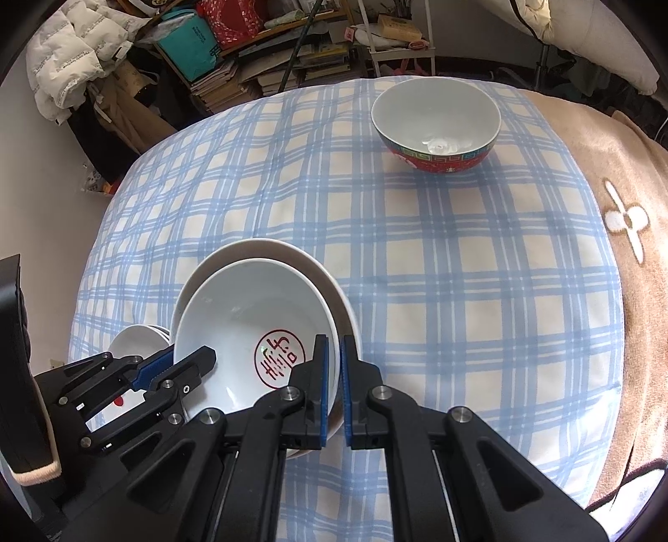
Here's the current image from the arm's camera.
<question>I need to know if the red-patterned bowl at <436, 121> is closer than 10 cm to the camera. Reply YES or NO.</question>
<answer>NO.</answer>
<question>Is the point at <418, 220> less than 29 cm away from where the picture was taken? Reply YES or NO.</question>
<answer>YES.</answer>
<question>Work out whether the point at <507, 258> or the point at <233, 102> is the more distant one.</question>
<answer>point at <233, 102></answer>
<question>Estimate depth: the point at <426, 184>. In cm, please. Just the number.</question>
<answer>20</answer>
